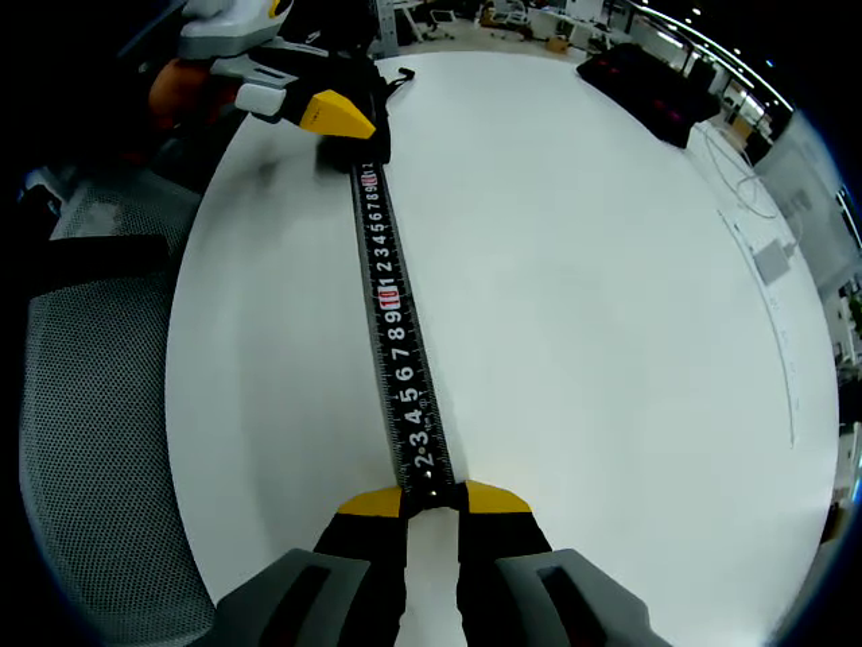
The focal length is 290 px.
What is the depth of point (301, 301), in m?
0.156
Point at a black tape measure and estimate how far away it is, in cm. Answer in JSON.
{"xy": [418, 441], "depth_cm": 11.3}
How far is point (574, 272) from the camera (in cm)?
15.5
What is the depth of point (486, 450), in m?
0.130
